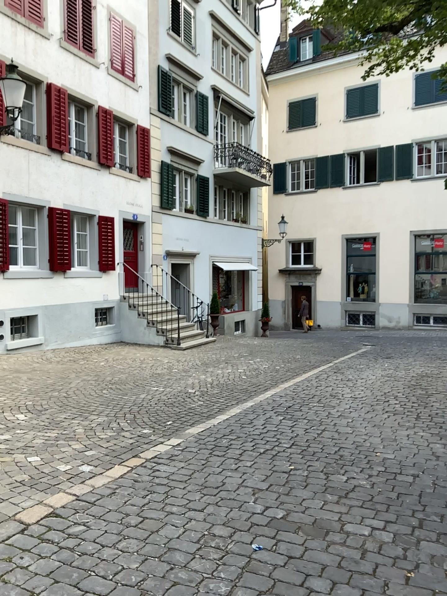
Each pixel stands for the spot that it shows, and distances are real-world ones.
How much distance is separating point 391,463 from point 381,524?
108cm

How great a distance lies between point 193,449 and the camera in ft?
14.0

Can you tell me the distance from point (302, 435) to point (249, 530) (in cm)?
191

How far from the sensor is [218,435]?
4656 millimetres

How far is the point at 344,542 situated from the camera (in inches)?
107

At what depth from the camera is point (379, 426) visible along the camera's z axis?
16.2 ft

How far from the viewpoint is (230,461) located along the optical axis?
398 cm

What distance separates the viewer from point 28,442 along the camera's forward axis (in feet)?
14.0

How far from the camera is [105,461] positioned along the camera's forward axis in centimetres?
393

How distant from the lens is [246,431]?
4805mm

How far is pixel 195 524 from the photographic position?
292cm

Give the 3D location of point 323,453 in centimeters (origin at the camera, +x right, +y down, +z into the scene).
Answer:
(83, 132, 415)

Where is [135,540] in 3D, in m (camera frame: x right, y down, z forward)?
(-0.49, 1.35, 2.74)

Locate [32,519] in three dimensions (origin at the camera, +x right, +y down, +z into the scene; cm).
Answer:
(-114, 133, 295)
